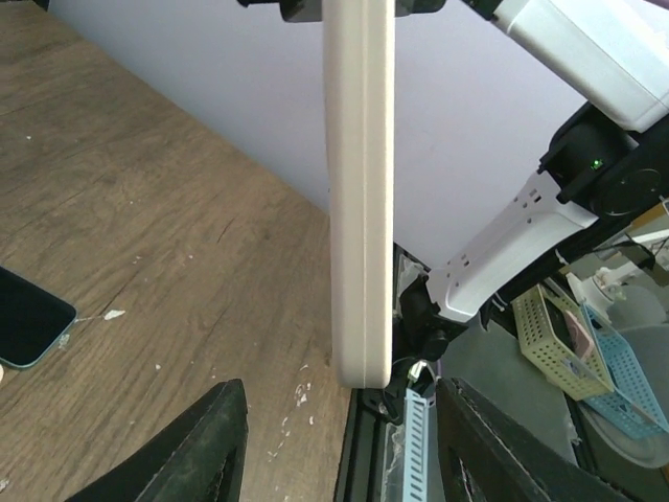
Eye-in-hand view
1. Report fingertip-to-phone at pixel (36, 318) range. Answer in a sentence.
The phone at pixel (36, 318) is located 0.374 metres from the end effector's fingertips.
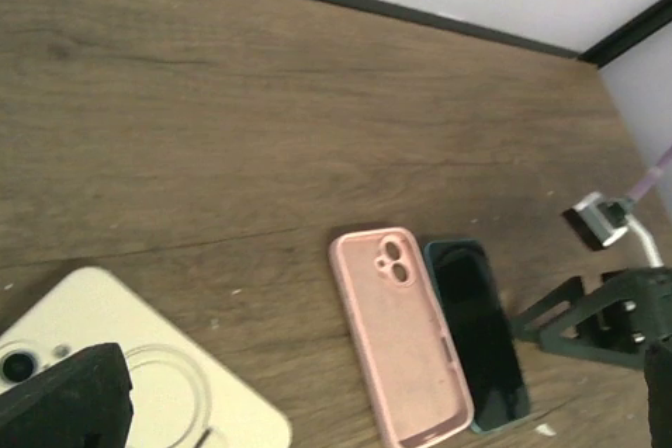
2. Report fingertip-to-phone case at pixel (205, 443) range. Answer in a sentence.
The phone case at pixel (205, 443) is located 0.231 metres from the end effector's fingertips.
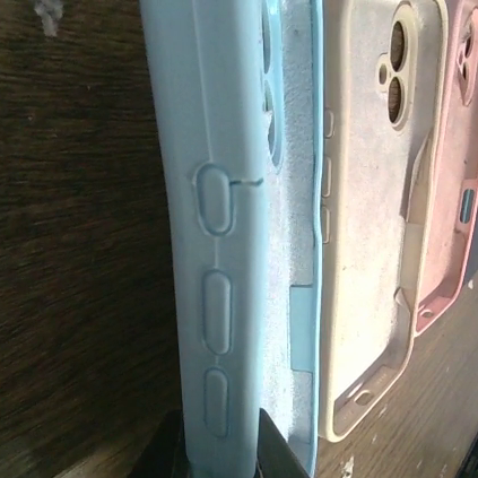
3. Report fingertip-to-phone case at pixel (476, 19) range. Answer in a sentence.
The phone case at pixel (476, 19) is located 0.223 metres from the end effector's fingertips.
